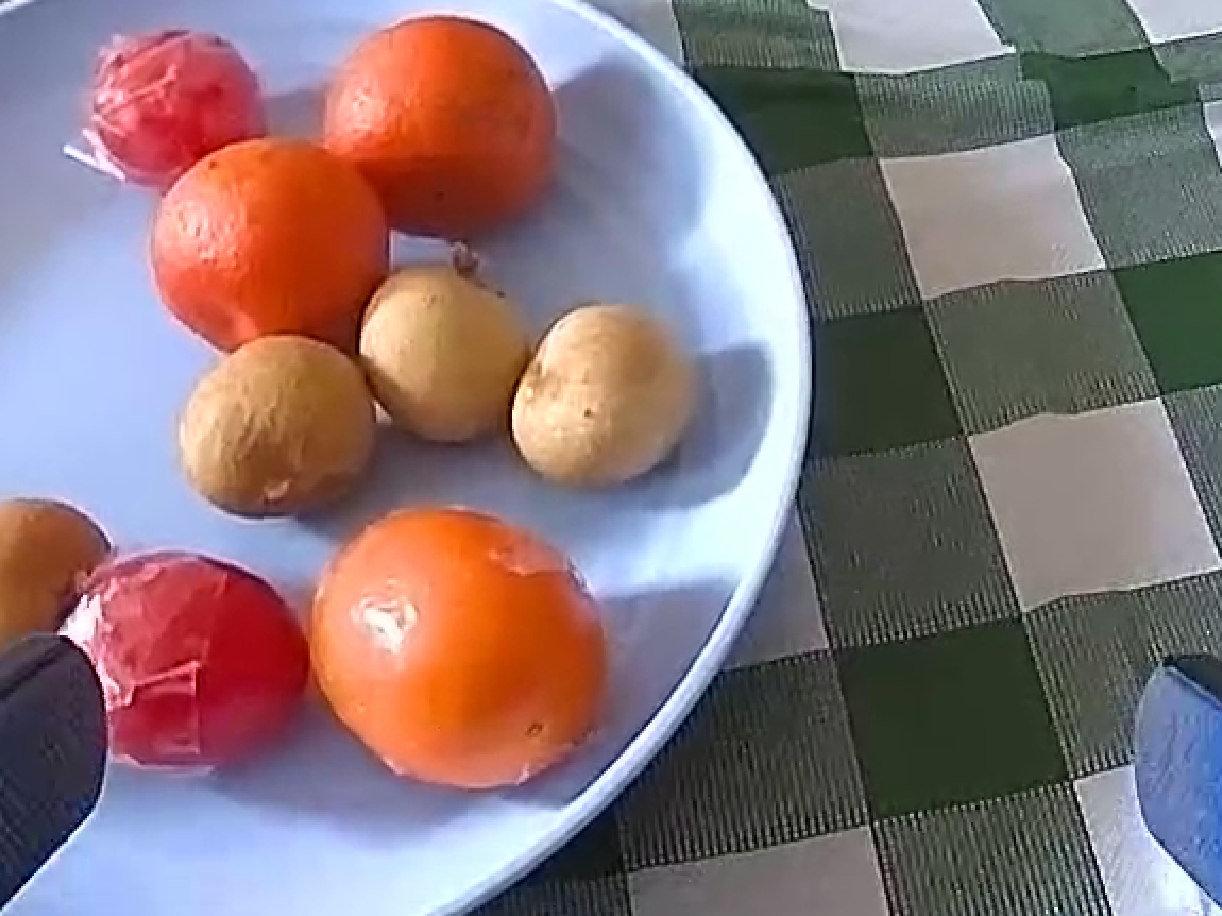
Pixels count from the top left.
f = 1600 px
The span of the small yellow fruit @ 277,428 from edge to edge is 3.0 centimeters.
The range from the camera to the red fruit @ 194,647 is 20.3 centimeters.
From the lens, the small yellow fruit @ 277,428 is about 22.9 centimeters away.
